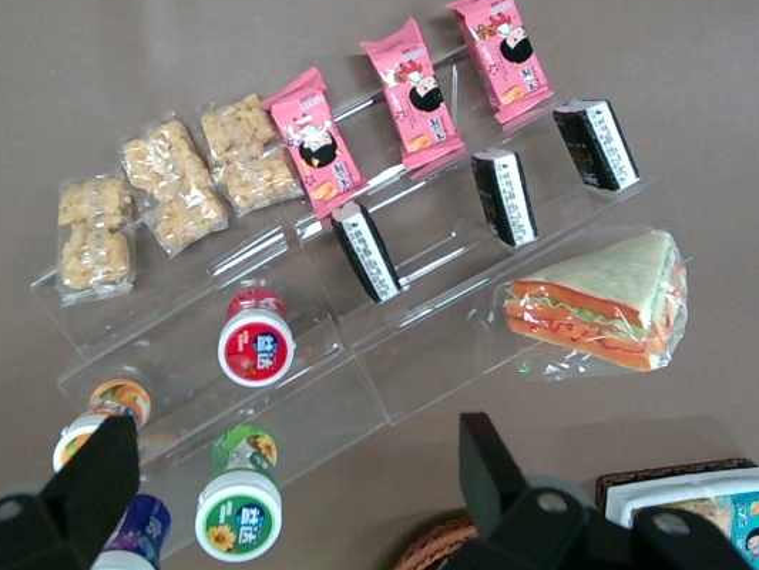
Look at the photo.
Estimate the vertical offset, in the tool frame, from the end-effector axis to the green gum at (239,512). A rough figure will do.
Down by 0.15 meters
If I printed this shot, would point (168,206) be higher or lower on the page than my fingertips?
Higher
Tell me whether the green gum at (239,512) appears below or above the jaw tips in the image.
Below
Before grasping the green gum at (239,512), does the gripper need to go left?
Yes
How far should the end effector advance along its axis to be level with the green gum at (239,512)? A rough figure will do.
Around 0.17 meters
